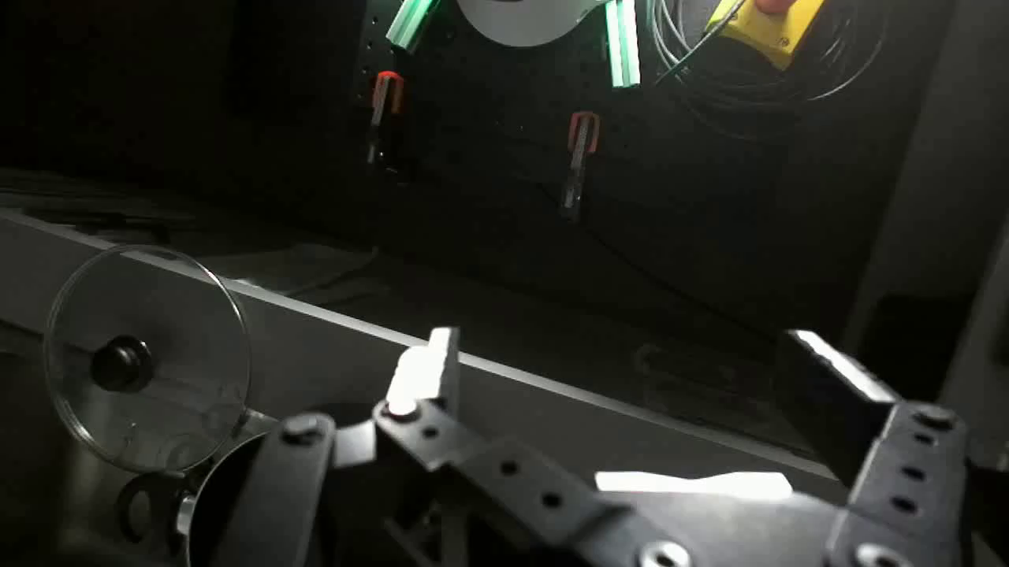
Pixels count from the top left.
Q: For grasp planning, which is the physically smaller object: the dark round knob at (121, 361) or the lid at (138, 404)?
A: the dark round knob
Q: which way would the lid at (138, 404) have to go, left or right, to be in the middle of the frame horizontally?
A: right
